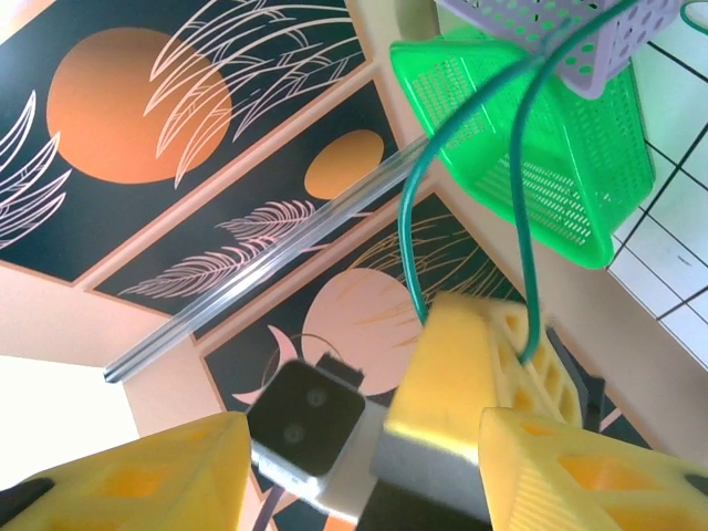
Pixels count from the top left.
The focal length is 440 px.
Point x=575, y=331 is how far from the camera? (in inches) 29.3in
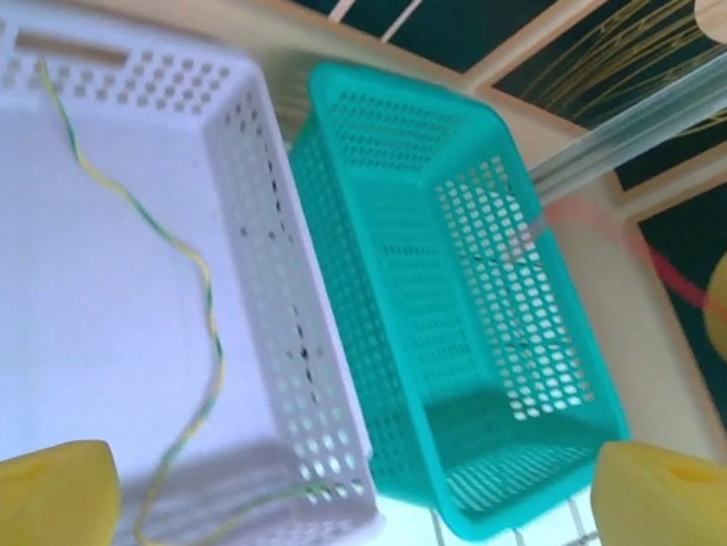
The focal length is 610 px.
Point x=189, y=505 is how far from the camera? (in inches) 14.6in
